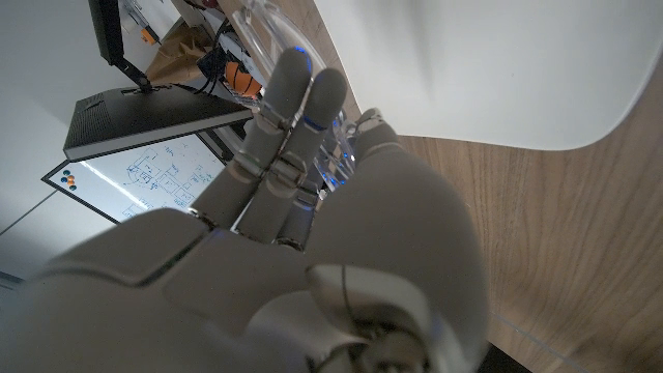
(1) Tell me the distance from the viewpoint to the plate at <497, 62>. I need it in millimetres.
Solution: 151 mm
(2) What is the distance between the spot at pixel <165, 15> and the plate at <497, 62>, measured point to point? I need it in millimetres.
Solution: 1479 mm
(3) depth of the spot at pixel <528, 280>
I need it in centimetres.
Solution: 31.4 cm
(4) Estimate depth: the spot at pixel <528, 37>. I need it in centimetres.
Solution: 13.3 cm
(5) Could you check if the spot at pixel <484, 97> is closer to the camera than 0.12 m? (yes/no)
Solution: no
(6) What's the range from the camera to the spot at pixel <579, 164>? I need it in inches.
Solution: 6.8 in
